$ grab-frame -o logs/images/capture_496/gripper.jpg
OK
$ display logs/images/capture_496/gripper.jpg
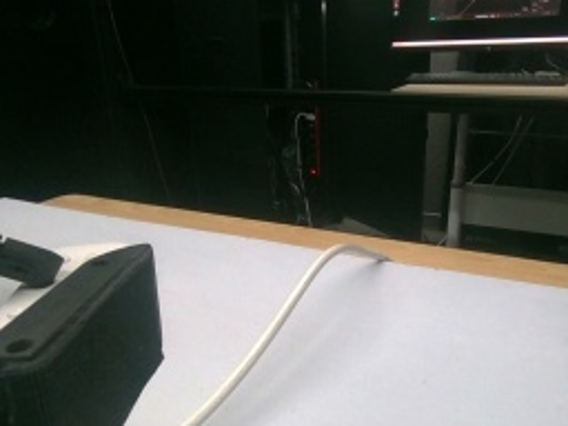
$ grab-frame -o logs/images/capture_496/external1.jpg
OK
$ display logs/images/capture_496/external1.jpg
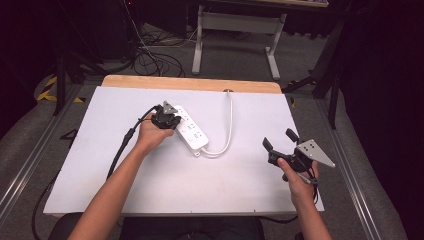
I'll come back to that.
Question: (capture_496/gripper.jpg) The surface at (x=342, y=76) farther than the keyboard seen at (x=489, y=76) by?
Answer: approx. 71 cm

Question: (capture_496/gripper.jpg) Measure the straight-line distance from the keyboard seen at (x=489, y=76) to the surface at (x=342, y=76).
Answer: approx. 81 cm

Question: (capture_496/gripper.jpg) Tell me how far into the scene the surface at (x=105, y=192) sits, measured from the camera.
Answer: approx. 154 cm

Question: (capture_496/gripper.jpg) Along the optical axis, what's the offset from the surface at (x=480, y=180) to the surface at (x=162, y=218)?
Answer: approx. -146 cm

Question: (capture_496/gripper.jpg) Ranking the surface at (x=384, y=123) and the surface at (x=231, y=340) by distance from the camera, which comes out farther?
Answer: the surface at (x=384, y=123)

